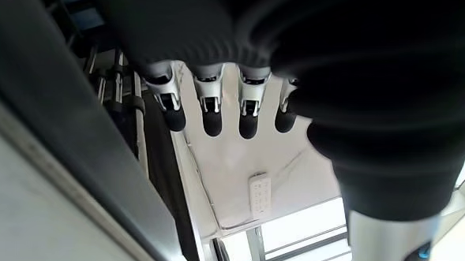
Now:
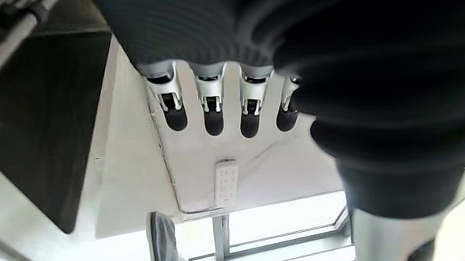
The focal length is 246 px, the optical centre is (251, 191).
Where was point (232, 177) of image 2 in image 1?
[265, 190]
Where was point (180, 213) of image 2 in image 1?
[220, 229]
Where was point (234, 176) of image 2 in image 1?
[268, 188]
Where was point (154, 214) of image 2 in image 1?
[215, 241]
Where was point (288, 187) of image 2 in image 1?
[320, 189]
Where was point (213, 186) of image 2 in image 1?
[248, 200]
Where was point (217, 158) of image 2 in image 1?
[249, 173]
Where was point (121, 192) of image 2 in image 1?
[199, 230]
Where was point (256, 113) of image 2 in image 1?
on the gripper
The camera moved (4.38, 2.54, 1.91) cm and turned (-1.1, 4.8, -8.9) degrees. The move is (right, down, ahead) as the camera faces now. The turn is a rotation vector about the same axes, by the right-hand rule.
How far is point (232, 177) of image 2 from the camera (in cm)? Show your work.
Same point in image 1: (265, 190)
Lens distortion: small
Without the rotation = (265, 190) rotated by (1.1, -4.8, 8.9) degrees = (245, 186)
Disparity in x = 245 - 232 = 13 px
Pixels from centre = 245 - 251 = -6 px
Depth = (focal length * move right - pixels from centre * move ahead) / disparity = (246 * 4.38 - (-6) * 1.91) / 13 = (1077.48 - (-11.46)) / 13 = 1088.94 / 13 = 83.8 cm
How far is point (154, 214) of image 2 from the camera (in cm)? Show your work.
Same point in image 1: (215, 241)
Lens distortion: small
Without the rotation = (215, 241) rotated by (1.1, -4.8, 8.9) degrees = (187, 229)
Disparity in x = 187 - 154 = 33 px
Pixels from centre = 187 - 251 = -64 px
Depth = (focal length * move right - pixels from centre * move ahead) / disparity = (246 * 4.38 - (-64) * 1.91) / 33 = (1077.48 - (-122.24)) / 33 = 1199.72 / 33 = 36.4 cm
